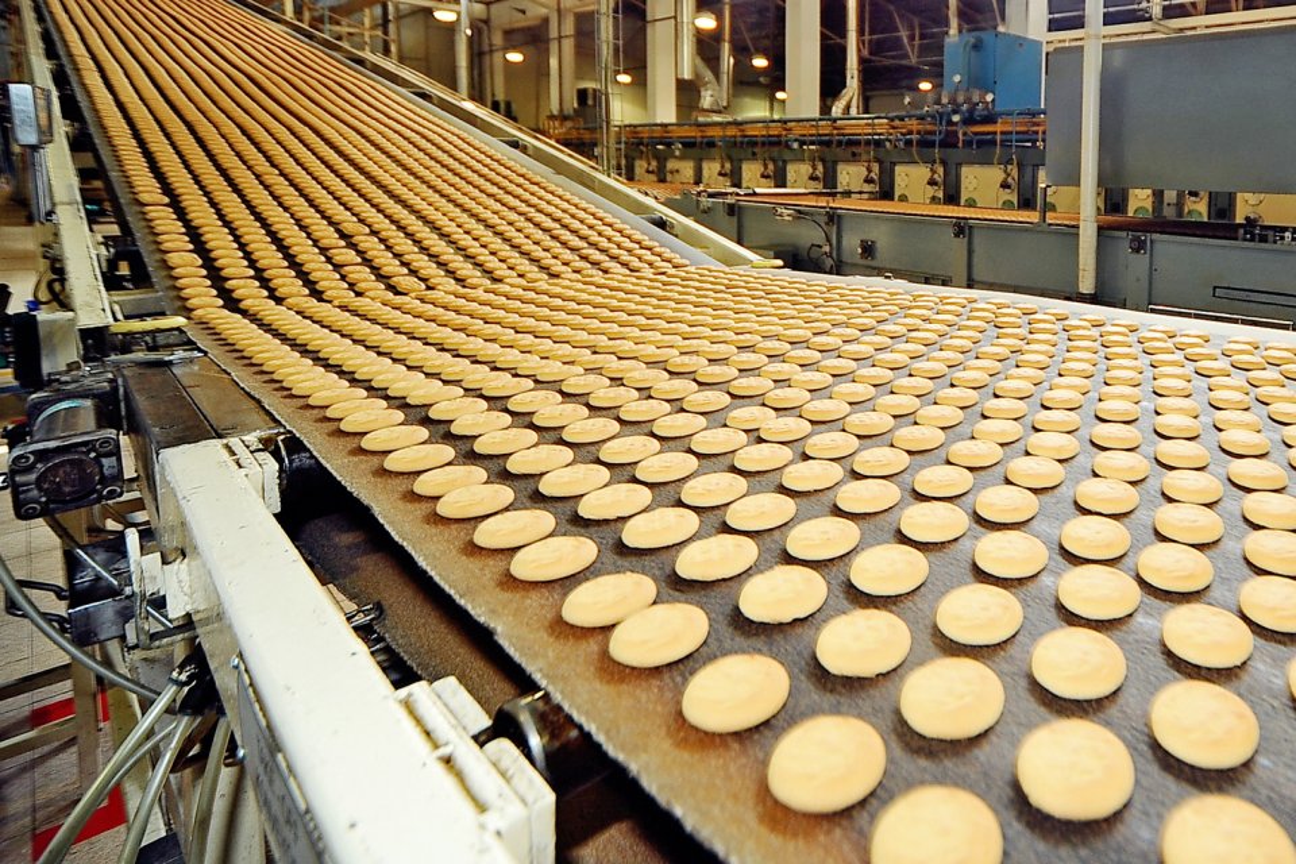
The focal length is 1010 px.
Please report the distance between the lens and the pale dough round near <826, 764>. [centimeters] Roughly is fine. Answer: It's about 47 cm away.
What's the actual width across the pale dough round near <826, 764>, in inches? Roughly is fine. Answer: Somewhere near 2 in.
